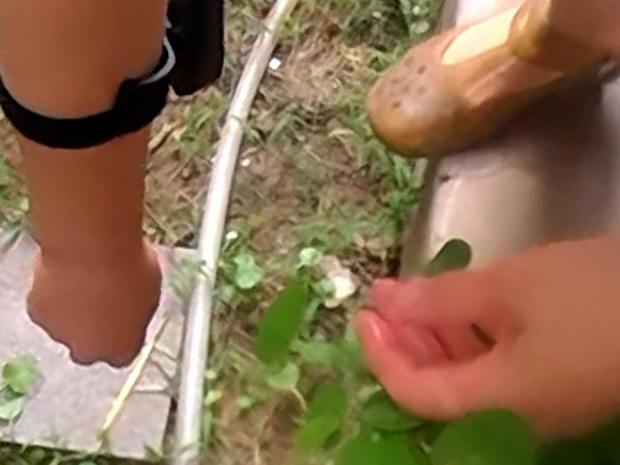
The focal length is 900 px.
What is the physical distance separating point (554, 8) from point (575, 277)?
1.342ft

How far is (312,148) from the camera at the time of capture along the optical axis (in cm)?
92.8

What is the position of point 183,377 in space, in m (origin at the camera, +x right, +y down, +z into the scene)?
(-0.114, 0.131, 0.805)

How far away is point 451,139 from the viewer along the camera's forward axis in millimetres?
734

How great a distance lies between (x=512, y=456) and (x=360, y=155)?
2.103ft

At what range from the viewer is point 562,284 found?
0.33m

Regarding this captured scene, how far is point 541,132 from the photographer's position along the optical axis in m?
0.75

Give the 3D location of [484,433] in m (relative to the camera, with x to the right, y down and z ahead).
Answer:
(0.060, 0.069, 0.313)

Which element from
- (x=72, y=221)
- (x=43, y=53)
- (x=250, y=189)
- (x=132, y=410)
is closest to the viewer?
(x=43, y=53)

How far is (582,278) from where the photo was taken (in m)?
0.32

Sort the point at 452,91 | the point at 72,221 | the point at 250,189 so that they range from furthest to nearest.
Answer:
the point at 250,189 > the point at 452,91 > the point at 72,221

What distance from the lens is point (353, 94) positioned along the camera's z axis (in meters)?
0.95

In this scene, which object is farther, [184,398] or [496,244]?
[184,398]

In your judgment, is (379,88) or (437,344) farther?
(379,88)

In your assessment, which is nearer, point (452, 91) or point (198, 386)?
point (452, 91)

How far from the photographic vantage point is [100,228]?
476 millimetres

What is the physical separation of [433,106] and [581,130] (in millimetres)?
144

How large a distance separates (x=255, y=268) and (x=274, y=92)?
0.21 m

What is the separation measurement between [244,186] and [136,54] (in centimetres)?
53.2

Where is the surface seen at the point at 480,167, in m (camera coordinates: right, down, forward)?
(0.134, -0.052, 0.717)

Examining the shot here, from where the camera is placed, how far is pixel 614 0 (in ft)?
2.26

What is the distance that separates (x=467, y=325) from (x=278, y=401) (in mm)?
492

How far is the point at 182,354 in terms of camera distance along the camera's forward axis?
813mm
